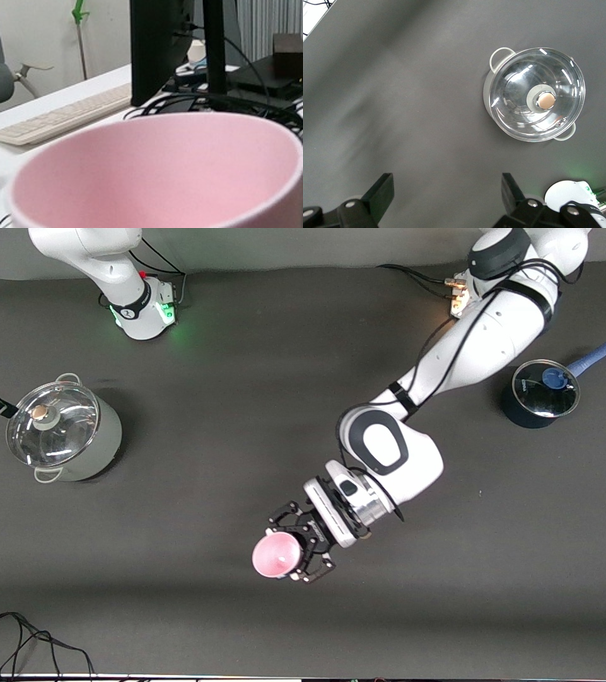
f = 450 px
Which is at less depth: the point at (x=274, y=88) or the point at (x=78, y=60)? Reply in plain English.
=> The nearer to the camera, of the point at (x=274, y=88) and the point at (x=78, y=60), is the point at (x=274, y=88).
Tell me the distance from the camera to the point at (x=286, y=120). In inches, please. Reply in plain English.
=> From the lens, the point at (x=286, y=120) is about 37.4in away.
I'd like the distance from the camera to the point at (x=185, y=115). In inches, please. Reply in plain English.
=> The camera sees the point at (x=185, y=115) at a depth of 5.7in.
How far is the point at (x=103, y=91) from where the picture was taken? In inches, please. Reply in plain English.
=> The distance between the lens and the point at (x=103, y=91) is 49.6in.
